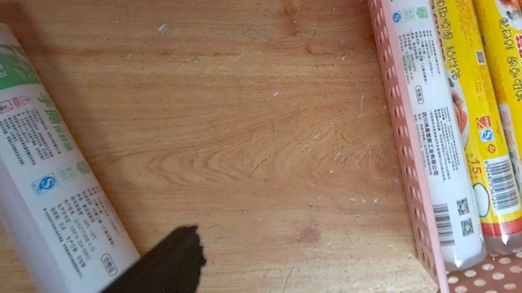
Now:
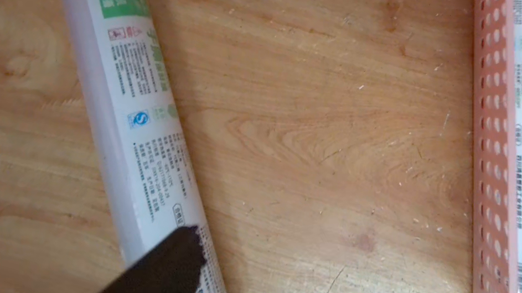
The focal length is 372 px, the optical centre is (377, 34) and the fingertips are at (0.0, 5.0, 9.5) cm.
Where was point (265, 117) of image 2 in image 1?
[186, 147]
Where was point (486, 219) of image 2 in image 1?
[410, 176]
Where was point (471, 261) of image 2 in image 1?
[409, 220]
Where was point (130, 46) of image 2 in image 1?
[20, 115]
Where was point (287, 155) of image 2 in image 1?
[216, 177]
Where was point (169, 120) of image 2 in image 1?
[80, 177]
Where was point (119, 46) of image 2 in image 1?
[8, 118]
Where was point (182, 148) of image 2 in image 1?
[102, 200]
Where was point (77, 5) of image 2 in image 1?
out of view
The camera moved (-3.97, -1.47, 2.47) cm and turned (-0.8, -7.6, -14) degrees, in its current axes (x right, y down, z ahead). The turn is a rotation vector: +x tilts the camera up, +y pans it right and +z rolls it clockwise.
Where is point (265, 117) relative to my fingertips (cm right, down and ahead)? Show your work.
Match in image 1: (186, 147)
Lens distortion: small
Without the rotation = (186, 147) rotated by (0.8, 7.6, 14) degrees = (226, 94)
Disparity in x = 226 - 265 = -39 px
Pixels from centre = 226 - 377 = -151 px
Depth = (focal length * move right - pixels from centre * move ahead) / disparity = (372 * (-3.97) - (-151) * 2.47) / (-39) = (-1476.84 - (-372.97)) / (-39) = -1103.87 / (-39) = 28.3 cm
Right of the camera ≈ -8.5 cm
Down from the camera ≈ 6.0 cm
Offset = (right, down, depth) - fingertips = (-8.5, 6.0, 28.3) - (0.0, 5.0, 9.5) = (-8.5, 1.0, 18.8) cm
Between the fingers? no
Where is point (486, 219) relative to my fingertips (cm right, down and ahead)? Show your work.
Match in image 1: (410, 176)
Lens distortion: small
Without the rotation = (410, 176) rotated by (0.8, 7.6, 14) degrees = (424, 182)
Disparity in x = 424 - 486 = -62 px
Pixels from centre = 424 - 377 = 47 px
Depth = (focal length * move right - pixels from centre * move ahead) / disparity = (372 * (-3.97) - 47 * 2.47) / (-62) = (-1476.84 - 116.09) / (-62) = -1592.93 / (-62) = 25.7 cm
Right of the camera ≈ 7.6 cm
Down from the camera ≈ 12.0 cm
Offset = (right, down, depth) - fingertips = (7.6, 12.0, 25.7) - (0.0, 5.0, 9.5) = (7.6, 7.0, 16.2) cm
Between the fingers? no
